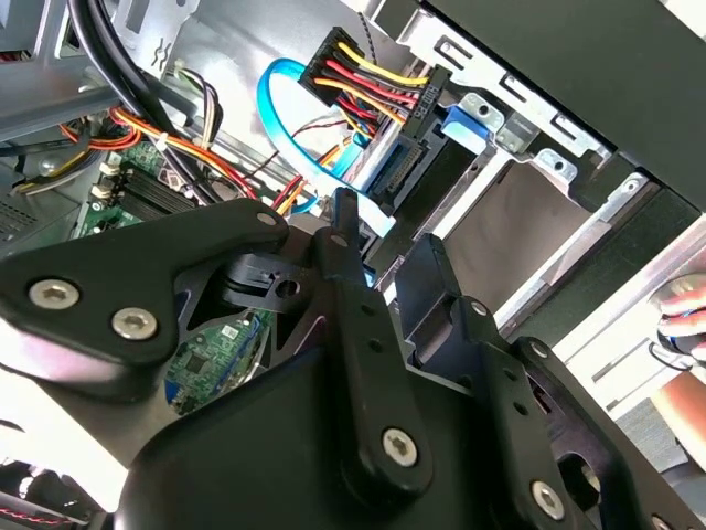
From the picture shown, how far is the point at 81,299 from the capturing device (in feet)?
0.217

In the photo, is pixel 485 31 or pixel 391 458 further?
pixel 485 31

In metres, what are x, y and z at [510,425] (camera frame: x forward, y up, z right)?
(0.079, -0.030, 0.029)

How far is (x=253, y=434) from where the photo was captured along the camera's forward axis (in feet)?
0.209

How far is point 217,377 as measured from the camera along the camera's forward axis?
41.5 cm

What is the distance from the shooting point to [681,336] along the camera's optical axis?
348 mm

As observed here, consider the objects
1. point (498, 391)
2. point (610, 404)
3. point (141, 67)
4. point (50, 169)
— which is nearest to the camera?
point (498, 391)

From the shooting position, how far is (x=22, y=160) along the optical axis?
33.0 centimetres

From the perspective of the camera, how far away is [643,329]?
377mm

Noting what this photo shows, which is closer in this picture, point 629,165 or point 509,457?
point 509,457

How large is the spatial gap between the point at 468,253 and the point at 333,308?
0.219 metres

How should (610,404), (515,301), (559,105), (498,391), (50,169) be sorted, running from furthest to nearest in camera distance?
(610,404) > (50,169) > (515,301) > (559,105) > (498,391)

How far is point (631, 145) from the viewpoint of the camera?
140mm

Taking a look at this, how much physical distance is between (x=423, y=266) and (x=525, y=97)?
0.209 ft

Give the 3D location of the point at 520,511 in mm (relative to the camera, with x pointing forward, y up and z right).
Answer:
(63, -37, 25)

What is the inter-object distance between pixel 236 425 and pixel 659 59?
0.497 ft

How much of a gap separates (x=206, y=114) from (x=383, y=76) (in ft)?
0.494

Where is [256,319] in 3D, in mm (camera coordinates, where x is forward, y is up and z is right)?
(364, -48, -80)

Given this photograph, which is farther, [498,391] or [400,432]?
[498,391]

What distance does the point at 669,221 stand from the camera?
15.2cm

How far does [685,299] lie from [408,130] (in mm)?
320

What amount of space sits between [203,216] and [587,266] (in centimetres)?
13.8

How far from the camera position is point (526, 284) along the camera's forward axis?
0.175 m
